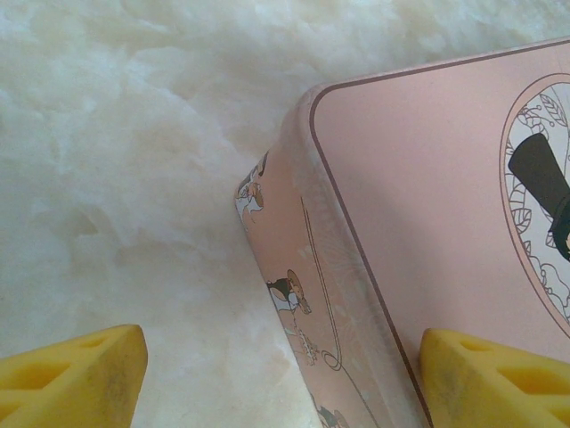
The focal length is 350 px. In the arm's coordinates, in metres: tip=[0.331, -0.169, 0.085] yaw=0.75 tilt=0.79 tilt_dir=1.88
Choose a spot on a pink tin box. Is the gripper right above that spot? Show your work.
Pink tin box: pixel (427, 205)
Spot straight below the gripper: (217, 328)
Error right in the picture ~ 0.043 m
Error up in the picture ~ 0.040 m
Picture right, in the arm's axes = (cos(yaw), sin(yaw)) = (cos(0.75), sin(0.75)) = (0.732, 0.682)
Picture up, in the arm's axes = (-sin(yaw), cos(yaw)) = (-0.682, 0.732)
Move = error right * picture right + error up * picture up = 0.043 * (0.732, 0.682) + 0.040 * (-0.682, 0.732) = (0.004, 0.059) m
New position = tip + move = (0.331, -0.169) + (0.004, 0.059) = (0.335, -0.110) m
Length of the move = sqrt(0.004**2 + 0.059**2) = 0.059 m
Lined up (within 0.02 m)? 0.059 >= 0.02, so no
